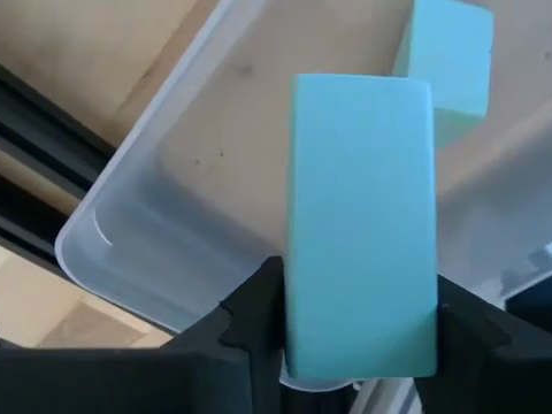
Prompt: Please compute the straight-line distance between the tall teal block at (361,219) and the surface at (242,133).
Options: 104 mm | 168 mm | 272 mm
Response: 104 mm

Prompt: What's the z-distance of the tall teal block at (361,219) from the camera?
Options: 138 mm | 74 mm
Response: 74 mm

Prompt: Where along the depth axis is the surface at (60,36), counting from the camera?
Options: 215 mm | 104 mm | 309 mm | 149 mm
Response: 149 mm

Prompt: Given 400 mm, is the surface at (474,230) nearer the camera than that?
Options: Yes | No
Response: Yes

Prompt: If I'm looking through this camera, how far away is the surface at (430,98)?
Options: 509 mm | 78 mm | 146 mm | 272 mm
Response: 78 mm

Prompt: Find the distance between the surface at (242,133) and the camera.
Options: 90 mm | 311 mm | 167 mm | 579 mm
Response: 167 mm

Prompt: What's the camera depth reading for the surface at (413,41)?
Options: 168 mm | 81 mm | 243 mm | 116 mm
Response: 116 mm

